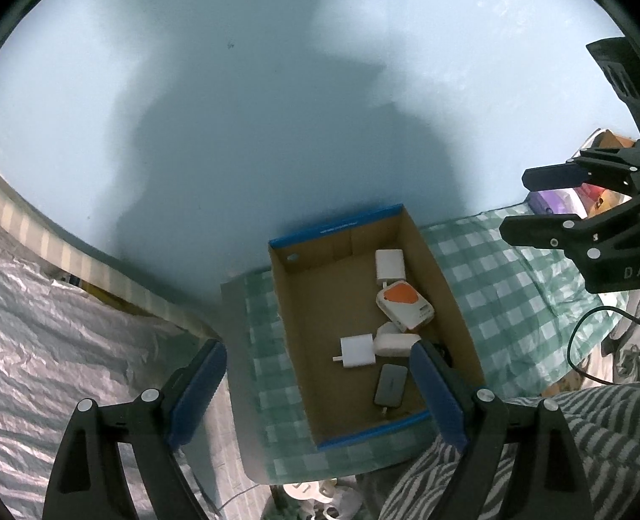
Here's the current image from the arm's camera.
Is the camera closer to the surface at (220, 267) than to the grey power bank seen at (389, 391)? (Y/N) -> N
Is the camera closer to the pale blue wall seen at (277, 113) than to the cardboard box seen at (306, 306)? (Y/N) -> Y
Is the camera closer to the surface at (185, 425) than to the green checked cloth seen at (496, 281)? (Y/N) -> Y
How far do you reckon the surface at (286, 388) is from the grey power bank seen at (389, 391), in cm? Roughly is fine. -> 17 centimeters
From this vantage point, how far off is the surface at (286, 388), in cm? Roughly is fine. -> 38 centimeters
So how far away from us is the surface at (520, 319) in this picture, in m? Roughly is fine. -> 0.38 meters
